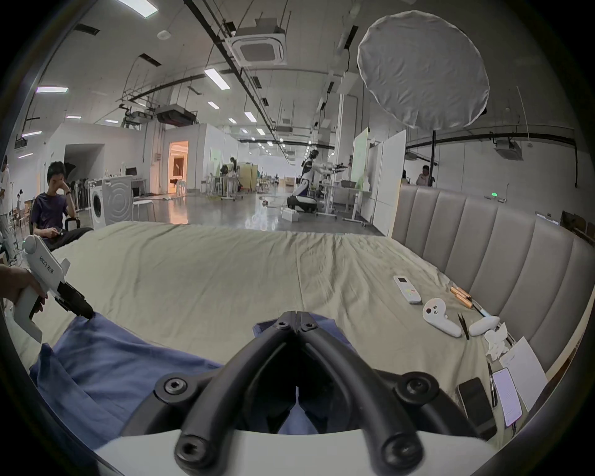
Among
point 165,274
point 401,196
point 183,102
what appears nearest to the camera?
point 165,274

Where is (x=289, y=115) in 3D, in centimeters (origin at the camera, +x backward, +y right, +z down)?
(-640.4, -36.0, -532.8)

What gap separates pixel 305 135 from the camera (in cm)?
662.5

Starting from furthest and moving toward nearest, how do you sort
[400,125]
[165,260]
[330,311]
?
[400,125]
[165,260]
[330,311]

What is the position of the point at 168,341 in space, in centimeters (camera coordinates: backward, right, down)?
(-23.4, -24.2, 19.3)

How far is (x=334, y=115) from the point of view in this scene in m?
5.679

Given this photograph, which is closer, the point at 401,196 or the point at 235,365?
the point at 235,365

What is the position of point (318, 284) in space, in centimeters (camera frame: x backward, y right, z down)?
(-49.8, 5.9, 13.2)

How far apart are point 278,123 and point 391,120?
4.796 metres

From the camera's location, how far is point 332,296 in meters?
0.447

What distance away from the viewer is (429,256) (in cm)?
66.1

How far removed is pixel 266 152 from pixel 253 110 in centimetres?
199.7

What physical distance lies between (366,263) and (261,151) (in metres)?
7.135

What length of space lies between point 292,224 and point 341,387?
3022mm

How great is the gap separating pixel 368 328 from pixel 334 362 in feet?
1.133

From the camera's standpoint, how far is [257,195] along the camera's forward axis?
20.289 feet

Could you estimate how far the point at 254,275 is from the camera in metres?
0.510

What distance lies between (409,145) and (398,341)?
34.370 feet

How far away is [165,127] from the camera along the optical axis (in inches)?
200.07

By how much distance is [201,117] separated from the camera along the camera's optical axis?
545.1 centimetres

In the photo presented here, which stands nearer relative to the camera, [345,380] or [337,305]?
[345,380]

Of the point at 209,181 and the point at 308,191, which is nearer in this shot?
the point at 308,191

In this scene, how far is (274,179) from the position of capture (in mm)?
6511
